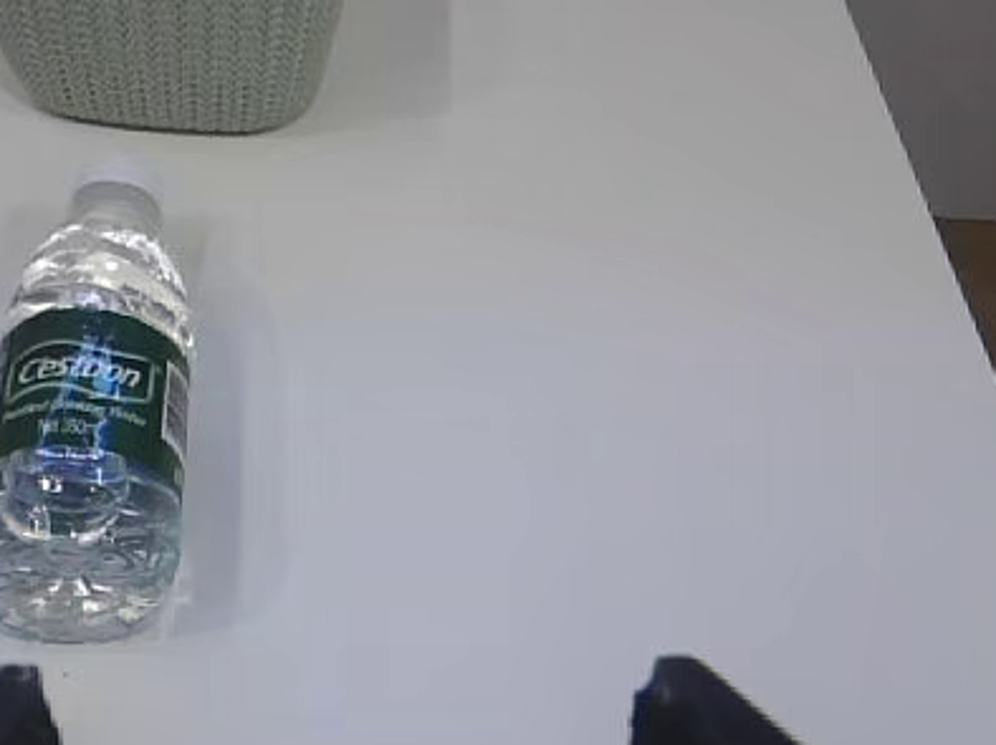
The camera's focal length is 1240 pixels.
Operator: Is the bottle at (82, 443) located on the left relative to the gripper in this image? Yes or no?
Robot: Yes
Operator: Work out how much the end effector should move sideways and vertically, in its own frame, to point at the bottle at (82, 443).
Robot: It's 0.067m to the left and 0.068m down in the gripper's frame.
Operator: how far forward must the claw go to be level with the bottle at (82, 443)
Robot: 0.211m from the fingertips.
